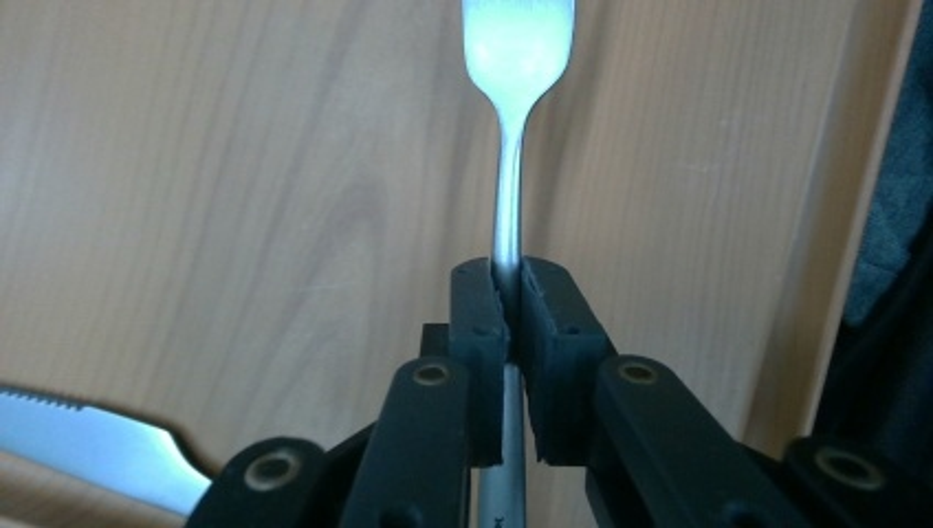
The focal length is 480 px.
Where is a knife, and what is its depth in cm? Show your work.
Position in the image: (111, 449)
Opposite edges: (89, 481), (112, 412)
Size in the image = sqrt((112 - 89)^2 + (481 - 412)^2) = 73 px
True size: about 2.2 cm
Distance from the camera = focal length * true size / size in the image = 480 * 2.2 / 73 = 14.5 cm
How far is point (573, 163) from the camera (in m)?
0.133
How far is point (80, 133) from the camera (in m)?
0.143
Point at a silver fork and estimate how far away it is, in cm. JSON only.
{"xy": [516, 29], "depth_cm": 9.0}
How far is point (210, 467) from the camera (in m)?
0.139
